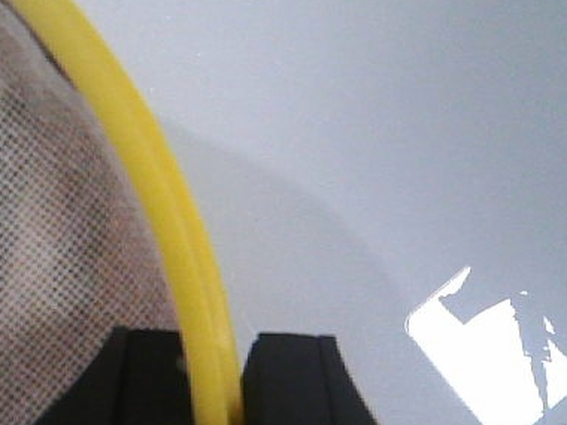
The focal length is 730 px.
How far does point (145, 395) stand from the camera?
9.4cm

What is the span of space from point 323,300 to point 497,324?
5.5 centimetres

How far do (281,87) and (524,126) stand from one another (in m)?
0.079

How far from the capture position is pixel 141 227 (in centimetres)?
14.2

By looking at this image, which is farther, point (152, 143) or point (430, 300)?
point (430, 300)

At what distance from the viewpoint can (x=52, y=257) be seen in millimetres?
143

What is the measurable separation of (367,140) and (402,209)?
0.024m

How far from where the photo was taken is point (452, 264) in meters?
0.235

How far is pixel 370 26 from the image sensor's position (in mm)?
237

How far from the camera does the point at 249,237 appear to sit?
0.745 feet

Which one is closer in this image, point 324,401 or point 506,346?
point 324,401

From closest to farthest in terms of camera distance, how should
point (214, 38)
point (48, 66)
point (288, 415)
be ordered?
1. point (288, 415)
2. point (48, 66)
3. point (214, 38)

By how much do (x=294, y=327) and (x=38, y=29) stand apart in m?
0.145

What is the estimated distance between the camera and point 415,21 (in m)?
0.239

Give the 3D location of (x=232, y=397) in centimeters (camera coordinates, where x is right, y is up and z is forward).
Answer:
(-0.7, -2.4, 9.6)

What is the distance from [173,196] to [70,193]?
55mm

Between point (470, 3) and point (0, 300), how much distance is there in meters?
0.175

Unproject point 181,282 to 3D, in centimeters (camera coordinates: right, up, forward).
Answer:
(-1.3, -0.9, 9.4)

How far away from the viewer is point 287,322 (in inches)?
8.92

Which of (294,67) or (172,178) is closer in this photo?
(172,178)

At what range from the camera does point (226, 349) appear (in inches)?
3.76

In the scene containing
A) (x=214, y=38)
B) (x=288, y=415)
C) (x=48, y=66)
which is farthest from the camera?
(x=214, y=38)

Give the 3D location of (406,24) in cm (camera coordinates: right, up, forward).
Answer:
(3.9, 6.0, 23.9)
